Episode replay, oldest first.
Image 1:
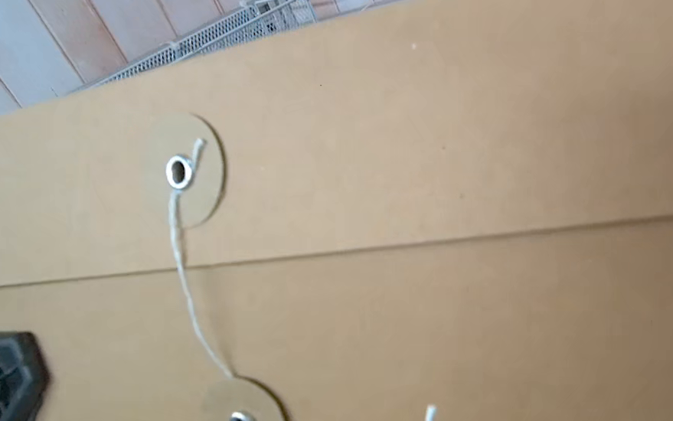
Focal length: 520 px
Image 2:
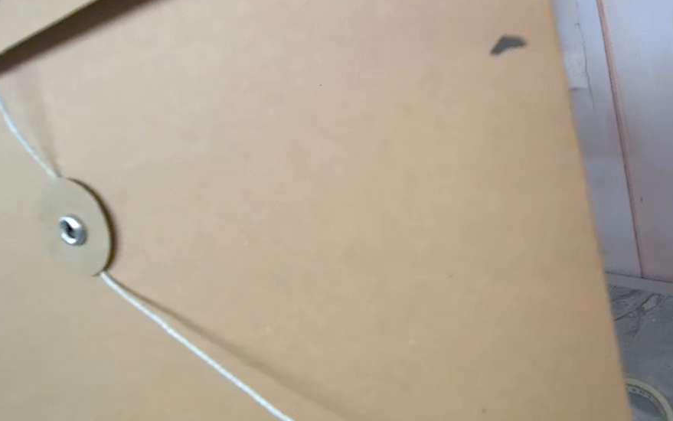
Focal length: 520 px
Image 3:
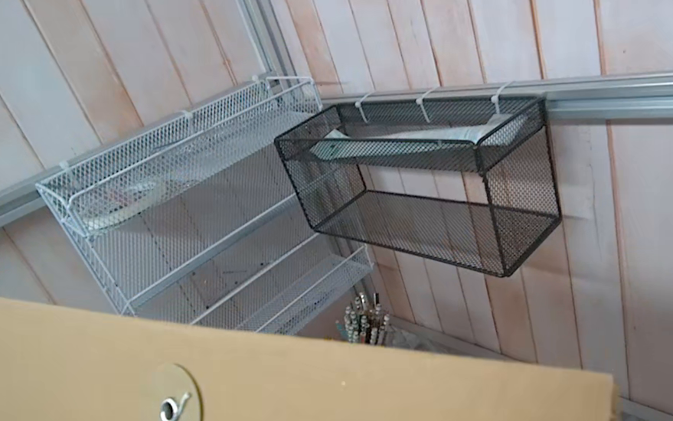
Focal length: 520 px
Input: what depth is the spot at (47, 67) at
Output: 69.7 cm
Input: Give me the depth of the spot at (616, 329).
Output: 58.6 cm
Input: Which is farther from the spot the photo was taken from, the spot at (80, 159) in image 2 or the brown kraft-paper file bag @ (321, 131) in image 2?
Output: the spot at (80, 159) in image 2
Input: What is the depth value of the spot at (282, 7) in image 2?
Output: 9.9 cm
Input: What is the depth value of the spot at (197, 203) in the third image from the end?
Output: 12.1 cm
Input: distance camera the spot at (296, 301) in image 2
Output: 11.6 cm
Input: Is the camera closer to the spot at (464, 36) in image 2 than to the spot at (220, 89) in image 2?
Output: yes
